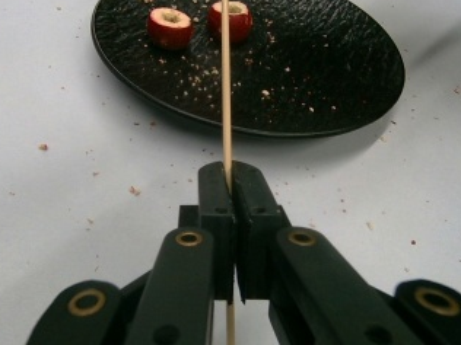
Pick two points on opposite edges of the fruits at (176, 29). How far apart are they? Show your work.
True span ~ 2.8 cm
Edge pixels: (148, 29), (193, 29)
Span in the image = 193 - 148 = 45 px
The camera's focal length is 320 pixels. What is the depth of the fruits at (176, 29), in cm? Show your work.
Distance from the camera = focal length * true span / span in the image = 320 * 2.8 / 45 = 19.9 cm
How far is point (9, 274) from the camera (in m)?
0.124
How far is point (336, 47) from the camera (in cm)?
23.2
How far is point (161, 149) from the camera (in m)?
0.171
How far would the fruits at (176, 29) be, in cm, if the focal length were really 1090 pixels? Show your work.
Distance from the camera = focal length * true span / span in the image = 1090 * 2.8 / 45 = 67.8 cm
